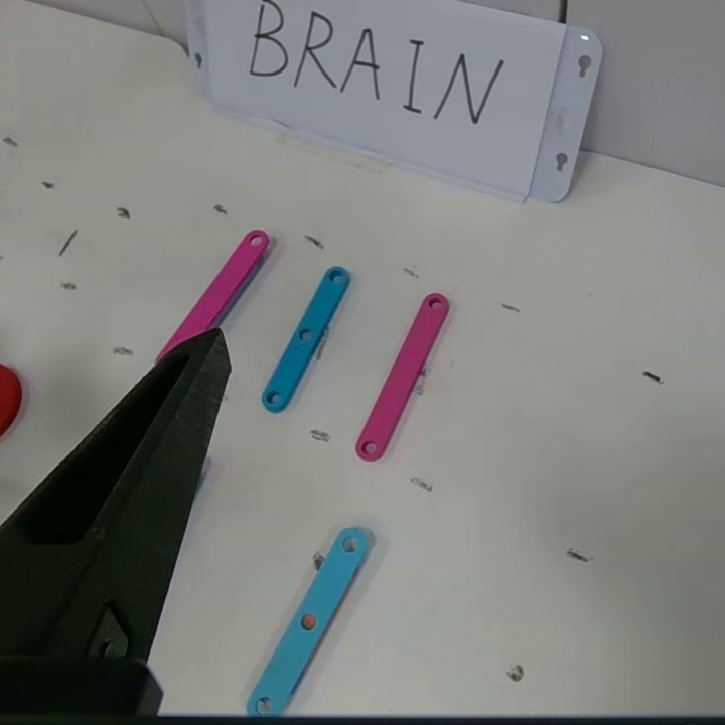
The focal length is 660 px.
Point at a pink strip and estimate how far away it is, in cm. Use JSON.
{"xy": [387, 411], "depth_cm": 43.5}
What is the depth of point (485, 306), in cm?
46.6
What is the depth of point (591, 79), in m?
0.434
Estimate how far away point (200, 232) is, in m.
0.525
